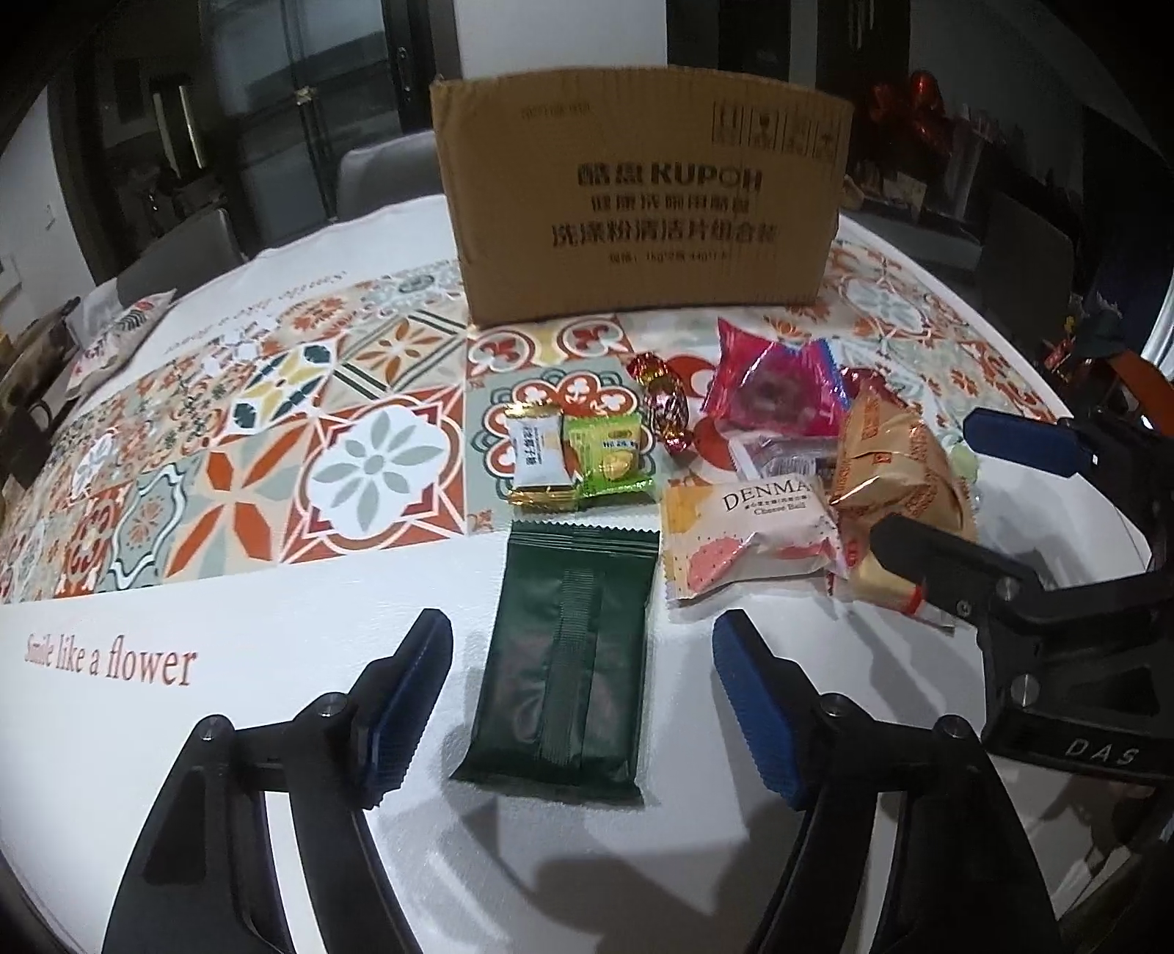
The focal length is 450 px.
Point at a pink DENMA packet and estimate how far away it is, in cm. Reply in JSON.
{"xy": [748, 534], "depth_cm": 13.1}
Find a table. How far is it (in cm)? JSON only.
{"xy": [242, 587], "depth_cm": 15.5}
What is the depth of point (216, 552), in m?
0.166
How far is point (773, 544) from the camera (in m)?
0.129
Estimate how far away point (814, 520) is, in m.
0.126
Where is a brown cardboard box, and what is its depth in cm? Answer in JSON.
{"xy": [643, 183], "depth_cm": 18.8}
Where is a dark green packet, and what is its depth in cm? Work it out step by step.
Location: (569, 645)
Endpoints: (486, 655), (646, 668)
Apparent size = sqrt((646 - 486)^2 + (668 - 655)^2) = 161 px
True size: about 4.8 cm
Depth = focal length * true size / apparent size = 450 * 4.8 / 161 = 13.4 cm
